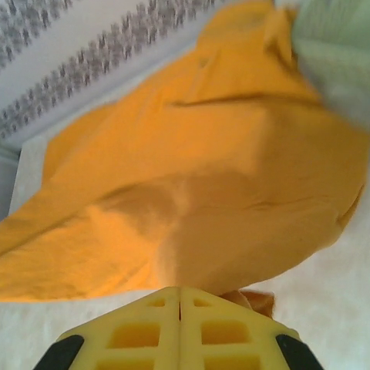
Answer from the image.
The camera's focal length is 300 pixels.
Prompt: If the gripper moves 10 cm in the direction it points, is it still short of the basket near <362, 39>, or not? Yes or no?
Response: yes

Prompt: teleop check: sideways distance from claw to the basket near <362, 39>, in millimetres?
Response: 216 mm right

